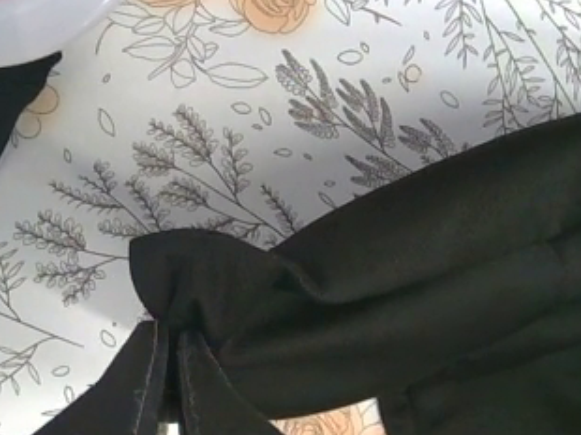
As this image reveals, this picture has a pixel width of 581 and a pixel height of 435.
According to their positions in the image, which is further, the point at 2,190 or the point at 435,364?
the point at 435,364

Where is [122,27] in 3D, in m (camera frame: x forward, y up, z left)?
(0.248, 0.065, 0.057)

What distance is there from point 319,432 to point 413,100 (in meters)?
0.127

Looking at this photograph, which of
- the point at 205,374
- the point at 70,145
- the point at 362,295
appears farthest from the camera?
the point at 70,145

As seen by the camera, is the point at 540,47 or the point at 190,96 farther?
the point at 540,47

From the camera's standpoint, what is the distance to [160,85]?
25.3 cm

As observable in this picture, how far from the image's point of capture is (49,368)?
253 millimetres

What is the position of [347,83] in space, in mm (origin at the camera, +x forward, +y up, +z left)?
(268, 47, -19)

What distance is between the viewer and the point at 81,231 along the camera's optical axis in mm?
251

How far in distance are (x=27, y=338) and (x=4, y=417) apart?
3.1cm

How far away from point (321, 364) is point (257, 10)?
0.122m

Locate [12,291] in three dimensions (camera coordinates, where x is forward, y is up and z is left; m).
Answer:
(0.248, -0.026, 0.098)

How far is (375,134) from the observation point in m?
0.272

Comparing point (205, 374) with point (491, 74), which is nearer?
point (205, 374)

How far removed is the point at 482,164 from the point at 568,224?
0.038 m

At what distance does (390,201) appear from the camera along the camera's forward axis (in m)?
0.231

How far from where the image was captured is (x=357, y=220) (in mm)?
227

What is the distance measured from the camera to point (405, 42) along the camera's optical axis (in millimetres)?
271

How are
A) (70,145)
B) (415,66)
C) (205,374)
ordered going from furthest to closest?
(415,66) → (70,145) → (205,374)

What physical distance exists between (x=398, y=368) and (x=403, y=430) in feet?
0.125

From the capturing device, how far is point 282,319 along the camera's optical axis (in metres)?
0.226

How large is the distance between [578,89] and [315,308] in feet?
0.443

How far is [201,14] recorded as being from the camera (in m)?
0.254
